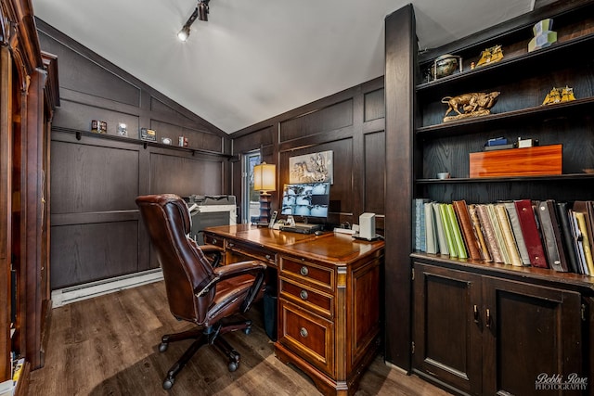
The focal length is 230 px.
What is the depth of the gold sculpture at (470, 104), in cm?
155.4
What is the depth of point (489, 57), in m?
1.464
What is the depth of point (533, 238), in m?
1.234
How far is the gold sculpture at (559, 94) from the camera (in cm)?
129.9
